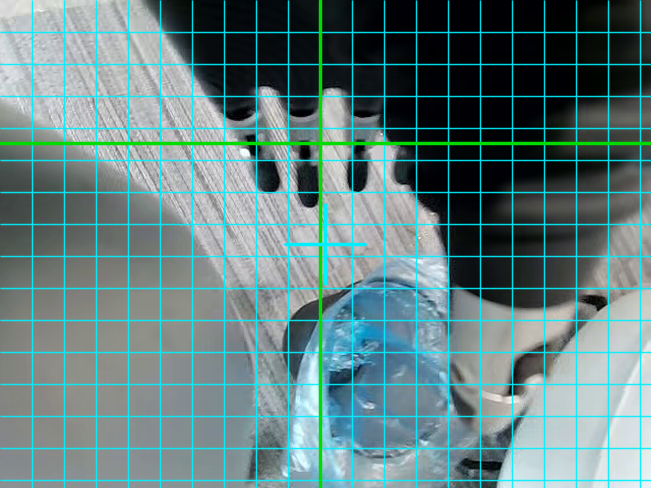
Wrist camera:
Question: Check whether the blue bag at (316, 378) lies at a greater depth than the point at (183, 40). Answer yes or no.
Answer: yes

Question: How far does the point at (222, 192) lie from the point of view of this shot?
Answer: roughly 22.8 in

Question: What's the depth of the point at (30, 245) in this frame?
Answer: roughly 4.0 in

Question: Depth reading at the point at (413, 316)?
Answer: roughly 17.5 in

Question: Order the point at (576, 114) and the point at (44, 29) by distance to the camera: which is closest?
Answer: the point at (576, 114)

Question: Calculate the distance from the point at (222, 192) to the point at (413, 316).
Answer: roughly 16.0 in

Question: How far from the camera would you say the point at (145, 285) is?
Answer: roughly 5.0 in

